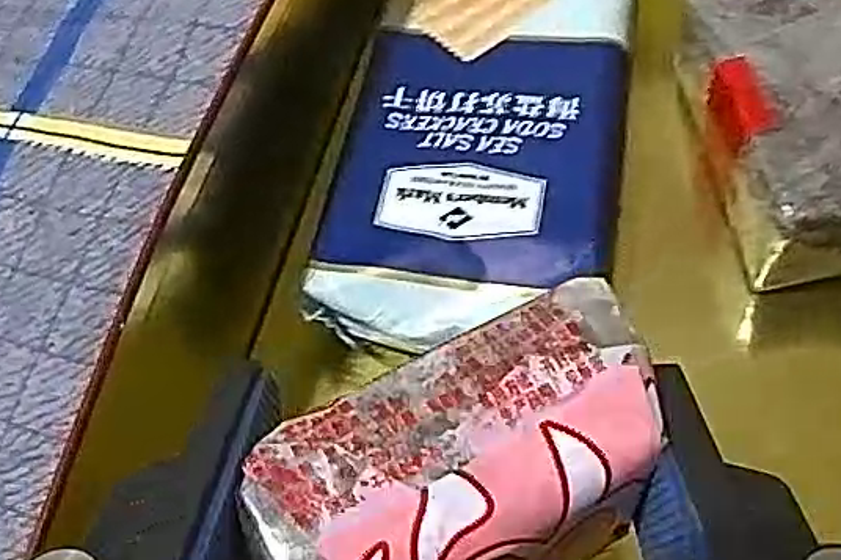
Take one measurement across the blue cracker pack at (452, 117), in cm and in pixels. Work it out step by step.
Physical span ≈ 5.2 cm
Endpoints: (360, 103), (621, 145)
Apparent span = √((621 − 360)² + (145 − 103)²) = 264 px
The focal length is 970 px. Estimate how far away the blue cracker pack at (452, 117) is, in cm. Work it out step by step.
Depth = focal length × physical span / apparent span = 970 × 5.2 / 264 = 19.1 cm
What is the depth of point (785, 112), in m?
0.171
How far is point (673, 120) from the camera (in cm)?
20.4
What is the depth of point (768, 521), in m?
0.083
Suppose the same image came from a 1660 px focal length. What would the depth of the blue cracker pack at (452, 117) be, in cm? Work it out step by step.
Depth = focal length × physical span / apparent span = 1660 × 5.2 / 264 = 32.7 cm
